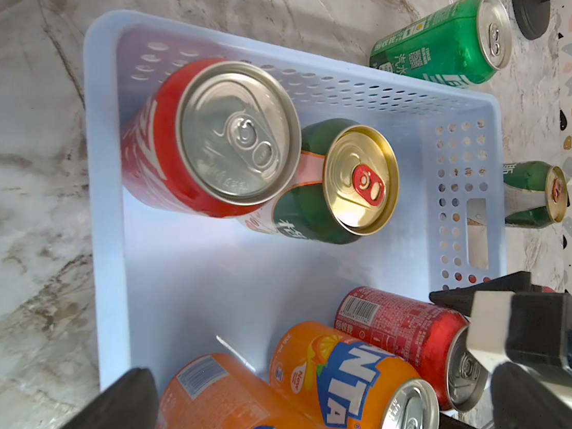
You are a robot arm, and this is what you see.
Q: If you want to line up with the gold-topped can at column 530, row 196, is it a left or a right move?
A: right
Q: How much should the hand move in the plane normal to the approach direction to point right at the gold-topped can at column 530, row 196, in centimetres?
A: 20.1 cm to the right, 7.1 cm down
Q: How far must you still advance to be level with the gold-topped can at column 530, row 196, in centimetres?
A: approx. 23.1 cm
